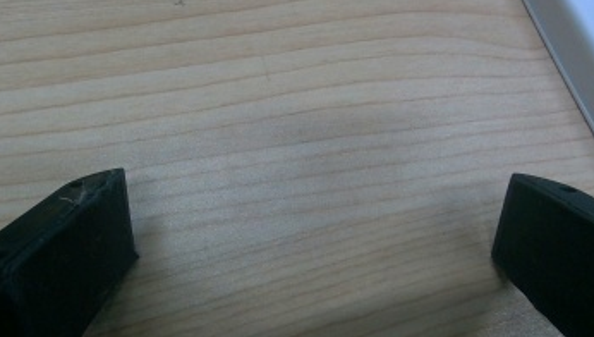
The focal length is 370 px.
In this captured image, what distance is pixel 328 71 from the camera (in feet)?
0.402

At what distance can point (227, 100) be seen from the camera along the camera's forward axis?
116mm

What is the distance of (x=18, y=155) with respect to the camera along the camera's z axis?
10.5cm

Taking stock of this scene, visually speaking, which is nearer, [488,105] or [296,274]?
[296,274]

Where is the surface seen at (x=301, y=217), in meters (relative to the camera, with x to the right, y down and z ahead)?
(0.001, 0.013, 0.101)

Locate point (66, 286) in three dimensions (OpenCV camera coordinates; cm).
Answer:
(-4.0, 2.0, 6.2)

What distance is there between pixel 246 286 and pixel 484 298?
60mm

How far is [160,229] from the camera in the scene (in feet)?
0.321

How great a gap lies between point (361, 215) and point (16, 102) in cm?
11.1

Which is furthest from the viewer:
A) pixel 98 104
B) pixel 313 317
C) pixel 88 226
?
pixel 98 104

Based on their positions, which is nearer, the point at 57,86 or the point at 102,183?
the point at 102,183

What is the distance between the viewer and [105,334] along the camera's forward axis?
0.284 feet

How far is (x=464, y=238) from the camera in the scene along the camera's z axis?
0.331 feet

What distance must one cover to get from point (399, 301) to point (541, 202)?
1.55 inches

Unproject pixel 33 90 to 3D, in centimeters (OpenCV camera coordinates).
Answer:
(-8.4, -2.5, 11.5)

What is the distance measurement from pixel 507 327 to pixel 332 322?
0.042 metres

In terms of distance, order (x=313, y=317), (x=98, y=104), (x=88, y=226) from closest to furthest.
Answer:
(x=88, y=226) → (x=313, y=317) → (x=98, y=104)

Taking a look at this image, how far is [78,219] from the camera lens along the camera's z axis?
0.065 m

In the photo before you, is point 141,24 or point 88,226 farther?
point 141,24

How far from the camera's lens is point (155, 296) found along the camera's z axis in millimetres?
91

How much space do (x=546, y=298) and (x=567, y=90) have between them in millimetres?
80

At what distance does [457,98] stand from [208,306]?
0.096 m

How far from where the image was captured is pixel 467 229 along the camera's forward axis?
4.02 inches
